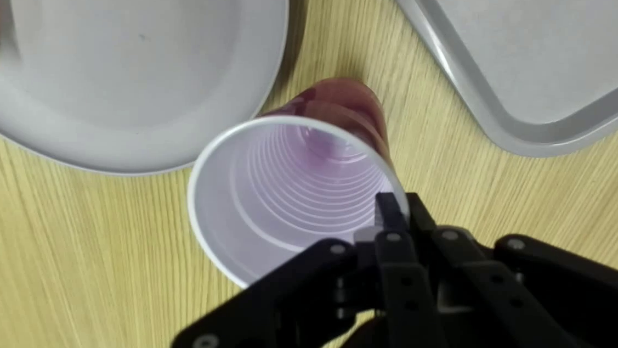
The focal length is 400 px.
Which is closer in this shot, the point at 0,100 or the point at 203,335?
the point at 203,335

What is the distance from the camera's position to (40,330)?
45.6cm

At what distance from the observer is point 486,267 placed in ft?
0.337

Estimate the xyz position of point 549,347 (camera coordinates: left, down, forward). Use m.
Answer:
(-0.045, 0.033, 0.073)

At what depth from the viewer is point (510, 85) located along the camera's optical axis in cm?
27.3

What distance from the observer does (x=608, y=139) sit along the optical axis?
28.6 cm

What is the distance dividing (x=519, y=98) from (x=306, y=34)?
154 mm

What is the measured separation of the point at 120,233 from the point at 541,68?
0.366 meters

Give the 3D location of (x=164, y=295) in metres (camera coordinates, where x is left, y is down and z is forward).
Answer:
(0.146, 0.122, 0.410)

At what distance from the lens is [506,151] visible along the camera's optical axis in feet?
0.976

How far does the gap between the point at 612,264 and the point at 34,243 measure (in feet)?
1.724

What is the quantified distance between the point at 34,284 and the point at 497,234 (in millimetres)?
449

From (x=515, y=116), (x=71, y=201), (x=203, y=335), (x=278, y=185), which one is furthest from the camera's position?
(x=71, y=201)

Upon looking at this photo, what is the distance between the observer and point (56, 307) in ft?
1.418

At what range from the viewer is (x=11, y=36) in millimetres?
283

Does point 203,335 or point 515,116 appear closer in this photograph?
point 203,335

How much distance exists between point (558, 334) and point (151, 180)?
1.049ft

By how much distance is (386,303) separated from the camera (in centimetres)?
9.0

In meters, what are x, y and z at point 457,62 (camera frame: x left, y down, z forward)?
(-0.095, -0.072, 0.256)

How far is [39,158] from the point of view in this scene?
335mm

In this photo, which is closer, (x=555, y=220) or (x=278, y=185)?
(x=278, y=185)

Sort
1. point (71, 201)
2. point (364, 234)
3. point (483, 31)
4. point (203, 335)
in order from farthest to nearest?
point (71, 201) → point (483, 31) → point (364, 234) → point (203, 335)

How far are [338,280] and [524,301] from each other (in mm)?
49
